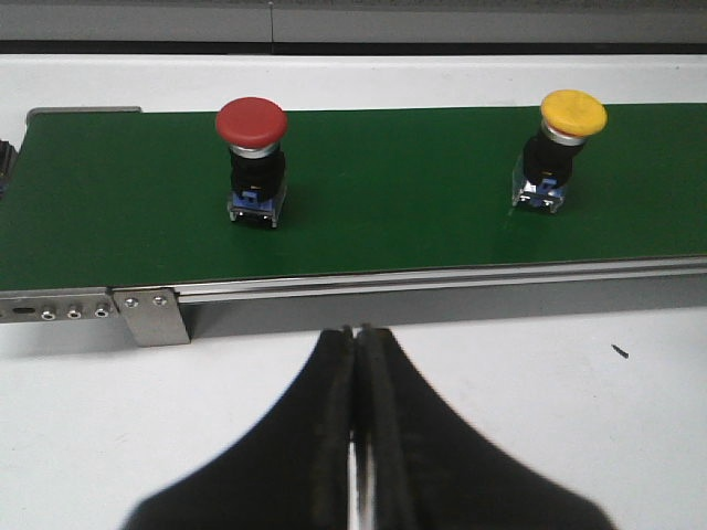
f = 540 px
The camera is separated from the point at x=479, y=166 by 38.6 cm.
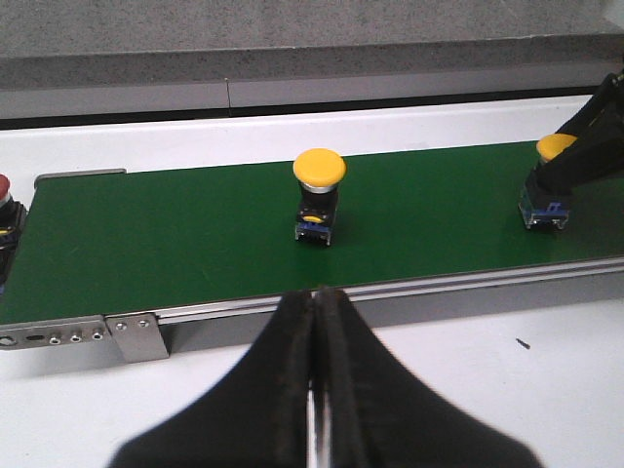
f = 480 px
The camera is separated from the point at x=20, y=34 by 53.1 cm.
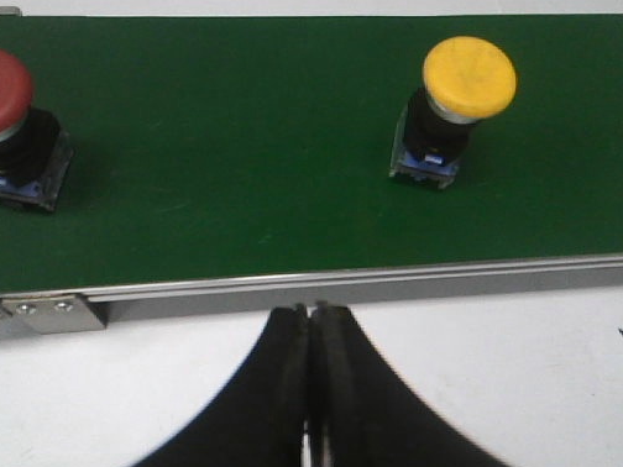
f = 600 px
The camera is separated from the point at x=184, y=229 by 28.2 cm.
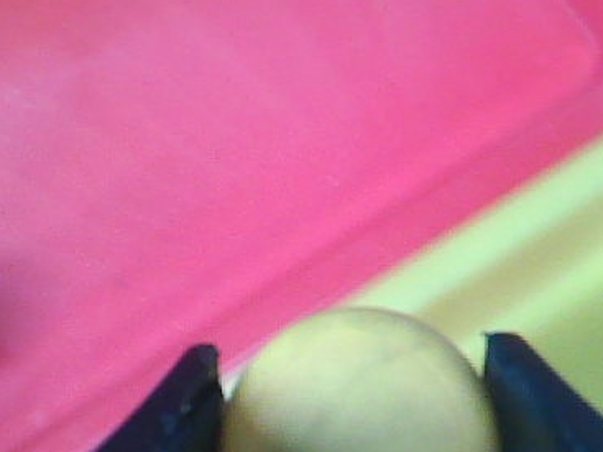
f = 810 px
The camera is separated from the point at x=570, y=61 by 23.9 cm.
